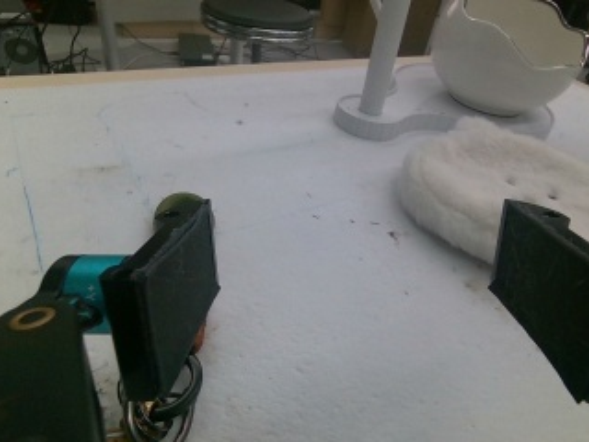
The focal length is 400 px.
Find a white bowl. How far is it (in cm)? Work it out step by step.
Position in the image: (508, 50)
Endpoints: (433, 58), (586, 58)
Apparent span = 586 − 433 = 153 px
Physical span ≈ 13.1 cm
Depth = focal length × physical span / apparent span = 400 × 13.1 / 153 = 34.2 cm
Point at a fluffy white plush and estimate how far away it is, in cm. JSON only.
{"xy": [485, 164], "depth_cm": 25.7}
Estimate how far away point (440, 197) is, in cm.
22.5
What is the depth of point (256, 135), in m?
0.30
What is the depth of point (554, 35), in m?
0.35
